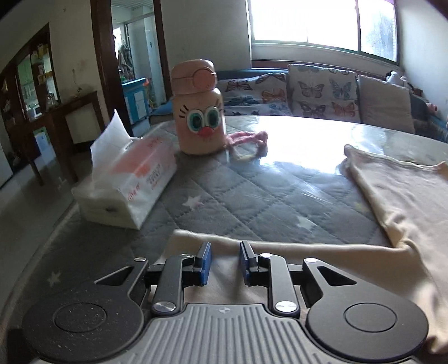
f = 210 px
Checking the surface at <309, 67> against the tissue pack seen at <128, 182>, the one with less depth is the tissue pack seen at <128, 182>.
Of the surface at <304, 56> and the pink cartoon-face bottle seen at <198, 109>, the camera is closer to the pink cartoon-face bottle seen at <198, 109>.
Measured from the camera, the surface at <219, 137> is 32.4 cm away.
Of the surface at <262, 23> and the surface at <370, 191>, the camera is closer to the surface at <370, 191>.
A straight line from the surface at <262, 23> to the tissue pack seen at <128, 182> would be 269.2 cm long.
